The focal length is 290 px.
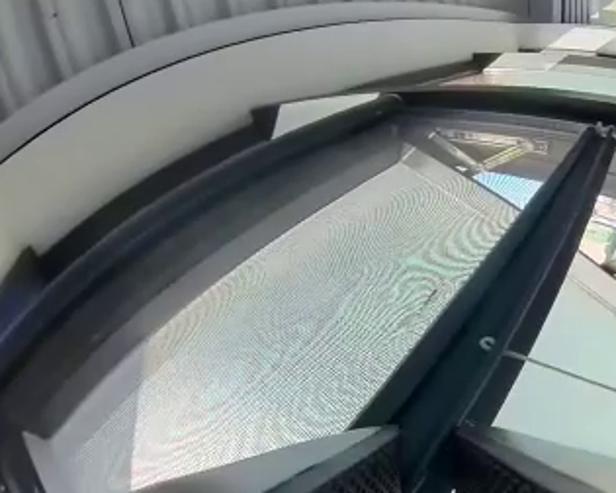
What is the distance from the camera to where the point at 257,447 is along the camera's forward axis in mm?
312

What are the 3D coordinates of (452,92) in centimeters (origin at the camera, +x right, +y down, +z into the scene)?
(23.8, -29.0, 46.7)

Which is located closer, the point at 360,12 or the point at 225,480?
the point at 225,480

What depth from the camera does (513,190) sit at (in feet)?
1.457

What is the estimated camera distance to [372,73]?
55.35 inches

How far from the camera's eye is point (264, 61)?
1138mm

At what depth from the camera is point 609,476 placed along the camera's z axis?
3.2cm

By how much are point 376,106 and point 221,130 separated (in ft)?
2.520

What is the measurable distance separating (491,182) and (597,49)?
2641mm

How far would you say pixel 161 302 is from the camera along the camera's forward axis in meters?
0.416

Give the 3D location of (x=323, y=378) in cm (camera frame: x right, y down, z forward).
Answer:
(1.2, 16.3, 35.3)

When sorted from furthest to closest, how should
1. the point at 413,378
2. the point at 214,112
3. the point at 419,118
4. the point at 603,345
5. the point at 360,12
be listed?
the point at 360,12, the point at 214,112, the point at 419,118, the point at 603,345, the point at 413,378

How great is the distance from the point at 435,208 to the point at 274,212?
0.287 m

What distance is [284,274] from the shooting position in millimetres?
460

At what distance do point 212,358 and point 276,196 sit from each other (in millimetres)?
248

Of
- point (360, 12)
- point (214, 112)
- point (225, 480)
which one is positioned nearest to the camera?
point (225, 480)

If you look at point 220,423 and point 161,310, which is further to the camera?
point 161,310

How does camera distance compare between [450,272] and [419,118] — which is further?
[419,118]

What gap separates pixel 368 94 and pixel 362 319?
1.682 ft

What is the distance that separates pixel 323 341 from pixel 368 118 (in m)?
0.404

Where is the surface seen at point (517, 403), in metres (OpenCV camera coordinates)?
(0.257, 0.208, 0.280)

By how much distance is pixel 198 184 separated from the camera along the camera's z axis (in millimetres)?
431

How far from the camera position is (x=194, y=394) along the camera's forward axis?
1.191ft
